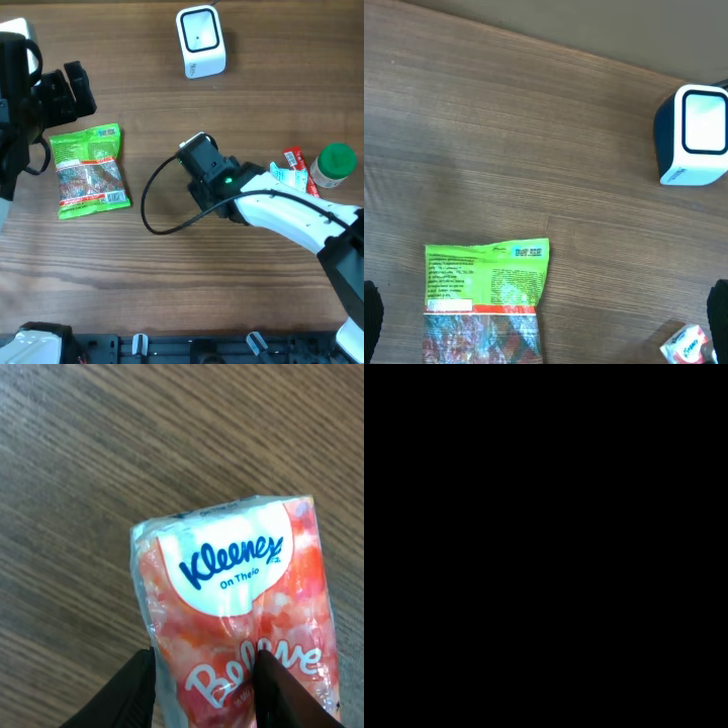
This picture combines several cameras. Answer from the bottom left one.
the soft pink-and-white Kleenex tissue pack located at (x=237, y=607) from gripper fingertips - 0.025m
